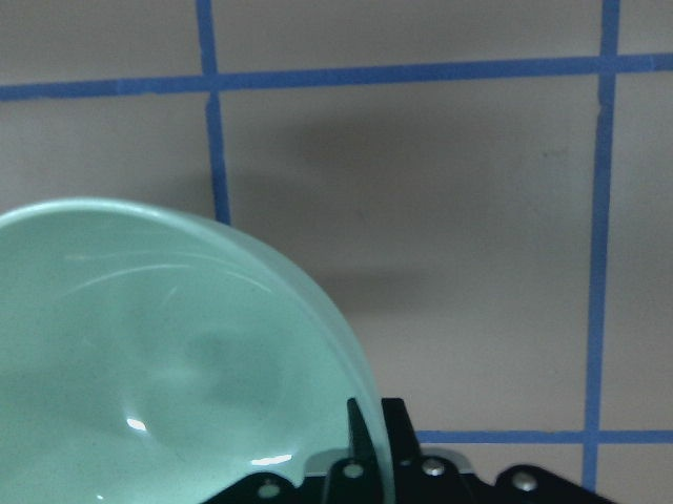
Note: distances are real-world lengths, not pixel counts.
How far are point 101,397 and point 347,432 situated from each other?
9.0cm

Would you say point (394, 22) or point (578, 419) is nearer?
point (394, 22)

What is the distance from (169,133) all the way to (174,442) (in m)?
0.20

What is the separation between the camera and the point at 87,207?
5.56 inches

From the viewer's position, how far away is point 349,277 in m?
0.31

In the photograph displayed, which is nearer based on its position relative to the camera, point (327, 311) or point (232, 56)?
point (327, 311)

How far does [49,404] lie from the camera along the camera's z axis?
0.548 feet

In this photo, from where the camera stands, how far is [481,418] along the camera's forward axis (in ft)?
1.05

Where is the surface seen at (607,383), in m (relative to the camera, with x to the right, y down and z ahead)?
(0.172, 0.083, 0.312)

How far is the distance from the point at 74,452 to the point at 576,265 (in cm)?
27.9

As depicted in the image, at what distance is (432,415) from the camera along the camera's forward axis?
0.32 m

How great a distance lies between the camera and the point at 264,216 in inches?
12.17

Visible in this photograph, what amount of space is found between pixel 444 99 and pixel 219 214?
155mm

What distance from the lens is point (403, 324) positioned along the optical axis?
12.38 inches

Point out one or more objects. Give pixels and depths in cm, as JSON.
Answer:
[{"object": "green bowl", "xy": [159, 358], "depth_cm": 17.9}]

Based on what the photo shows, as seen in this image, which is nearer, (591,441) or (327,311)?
(327,311)

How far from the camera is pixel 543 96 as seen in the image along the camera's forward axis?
0.931ft

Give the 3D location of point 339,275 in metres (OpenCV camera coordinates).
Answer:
(0.000, 0.014, 0.312)
